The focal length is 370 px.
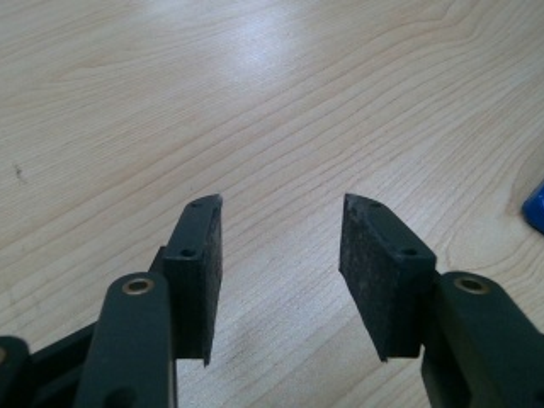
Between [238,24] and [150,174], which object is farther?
[238,24]

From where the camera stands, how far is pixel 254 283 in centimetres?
16.0

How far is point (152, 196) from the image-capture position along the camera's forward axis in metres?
0.18

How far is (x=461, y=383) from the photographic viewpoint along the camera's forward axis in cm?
6.5

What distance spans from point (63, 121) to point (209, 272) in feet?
0.60

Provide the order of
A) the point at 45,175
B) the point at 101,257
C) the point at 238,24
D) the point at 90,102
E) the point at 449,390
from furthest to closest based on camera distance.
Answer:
1. the point at 238,24
2. the point at 90,102
3. the point at 45,175
4. the point at 101,257
5. the point at 449,390

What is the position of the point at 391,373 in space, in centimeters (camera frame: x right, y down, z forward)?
(4.5, 6.4, 14.2)

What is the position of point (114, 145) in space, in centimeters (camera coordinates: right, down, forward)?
(-8.8, -3.3, 20.1)

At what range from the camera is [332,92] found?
0.737ft

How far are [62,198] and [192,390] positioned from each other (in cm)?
11.6

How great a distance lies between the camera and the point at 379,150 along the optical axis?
201 millimetres

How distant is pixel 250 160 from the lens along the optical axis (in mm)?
196

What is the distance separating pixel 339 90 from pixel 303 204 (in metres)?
0.09

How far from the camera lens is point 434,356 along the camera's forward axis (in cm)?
7.3

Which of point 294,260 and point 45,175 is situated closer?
point 294,260

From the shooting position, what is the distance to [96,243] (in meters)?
0.17

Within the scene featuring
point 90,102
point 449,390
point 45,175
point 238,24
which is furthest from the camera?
point 238,24

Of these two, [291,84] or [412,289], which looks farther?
[291,84]

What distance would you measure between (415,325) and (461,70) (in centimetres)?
21.0

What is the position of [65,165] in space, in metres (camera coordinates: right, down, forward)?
(-0.113, -0.021, 0.193)

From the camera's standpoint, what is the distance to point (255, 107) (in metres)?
0.22

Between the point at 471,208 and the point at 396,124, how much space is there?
60 mm
